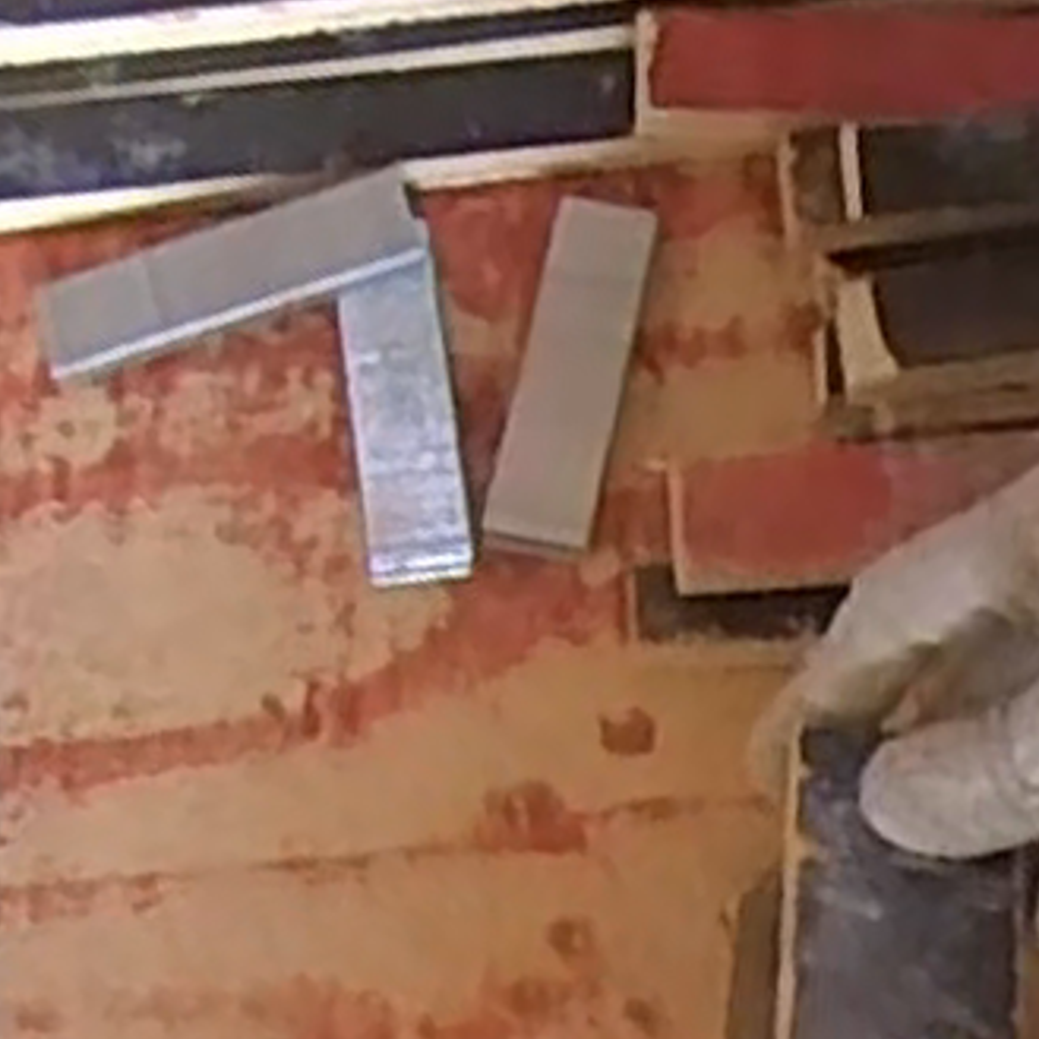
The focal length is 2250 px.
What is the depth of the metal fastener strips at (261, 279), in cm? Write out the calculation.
Edges: (45, 365), (451, 365)
Real size ≈ 10.3 cm
Size in pixels = 451 − 45 = 406 px
Distance from the camera = focal length × real size / size in pixels = 2250 × 10.3 / 406 = 57.1 cm
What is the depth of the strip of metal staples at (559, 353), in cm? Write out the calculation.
Edges: (612, 202), (533, 552)
Real size ≈ 9.2 cm
Size in pixels = √((612 − 533)² + (552 − 202)²) = 359 px
Distance from the camera = focal length × real size / size in pixels = 2250 × 9.2 / 359 = 57.7 cm
